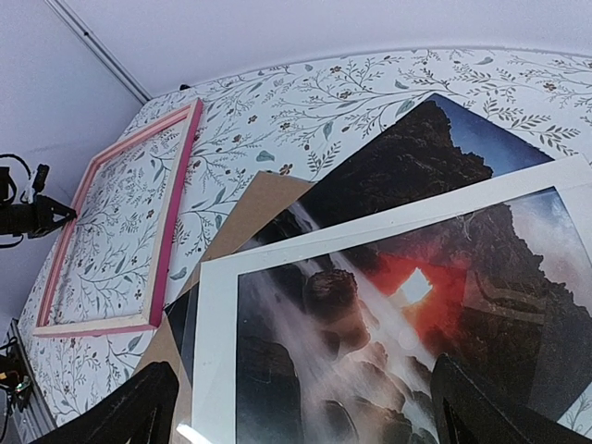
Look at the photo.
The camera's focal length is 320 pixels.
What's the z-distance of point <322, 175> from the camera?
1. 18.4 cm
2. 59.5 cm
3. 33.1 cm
3. 33.1 cm
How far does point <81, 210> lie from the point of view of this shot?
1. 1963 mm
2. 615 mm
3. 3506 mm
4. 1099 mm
2. 615 mm
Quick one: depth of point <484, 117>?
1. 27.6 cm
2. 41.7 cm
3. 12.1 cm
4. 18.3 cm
1. 27.6 cm
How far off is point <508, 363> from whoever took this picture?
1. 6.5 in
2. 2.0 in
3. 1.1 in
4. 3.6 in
1. 6.5 in
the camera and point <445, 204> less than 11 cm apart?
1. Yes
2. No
2. No
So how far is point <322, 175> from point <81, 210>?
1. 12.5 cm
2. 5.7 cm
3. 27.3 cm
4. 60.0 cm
4. 60.0 cm
